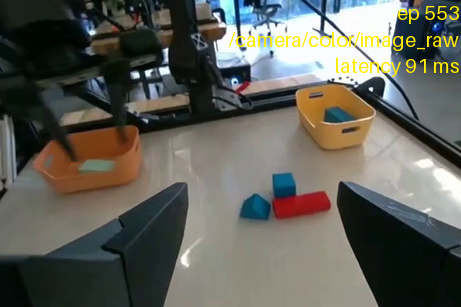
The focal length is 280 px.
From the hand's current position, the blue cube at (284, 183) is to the right.
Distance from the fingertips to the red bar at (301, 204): 28.5 centimetres.
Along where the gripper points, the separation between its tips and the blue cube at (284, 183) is 25.3 centimetres.
